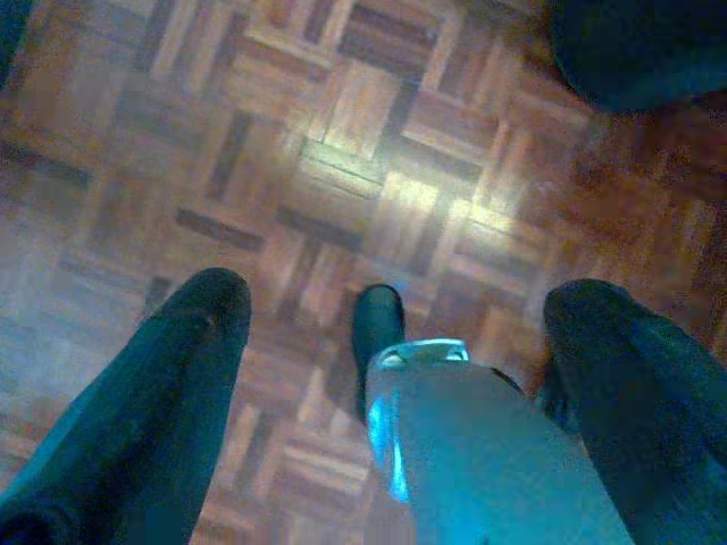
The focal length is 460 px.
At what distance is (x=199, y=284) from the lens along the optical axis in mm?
87

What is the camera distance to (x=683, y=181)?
647 millimetres

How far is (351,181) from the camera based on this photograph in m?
0.626

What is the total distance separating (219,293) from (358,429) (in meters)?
0.600

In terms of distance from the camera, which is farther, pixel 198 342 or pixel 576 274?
pixel 576 274

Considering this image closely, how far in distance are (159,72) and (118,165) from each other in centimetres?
13.5

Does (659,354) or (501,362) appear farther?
(501,362)

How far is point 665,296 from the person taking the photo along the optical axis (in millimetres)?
658

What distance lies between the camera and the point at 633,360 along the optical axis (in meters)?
0.072

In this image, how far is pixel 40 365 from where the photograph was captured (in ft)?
2.043

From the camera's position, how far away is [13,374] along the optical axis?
623 mm

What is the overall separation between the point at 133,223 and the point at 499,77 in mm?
536

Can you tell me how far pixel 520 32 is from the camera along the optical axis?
0.625m

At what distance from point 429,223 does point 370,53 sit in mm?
241

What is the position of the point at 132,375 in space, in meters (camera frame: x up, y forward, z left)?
(-0.014, 0.062, 0.032)

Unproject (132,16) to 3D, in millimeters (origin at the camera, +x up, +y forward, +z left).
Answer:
(333, 594, 309)

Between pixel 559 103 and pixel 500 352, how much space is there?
358 millimetres

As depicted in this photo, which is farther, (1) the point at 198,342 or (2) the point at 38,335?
(2) the point at 38,335

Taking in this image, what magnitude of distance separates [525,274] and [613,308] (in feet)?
1.945

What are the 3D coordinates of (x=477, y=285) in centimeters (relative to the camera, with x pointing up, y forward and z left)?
(-2.1, 64.5, -15.3)

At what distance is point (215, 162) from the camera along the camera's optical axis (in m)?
0.615
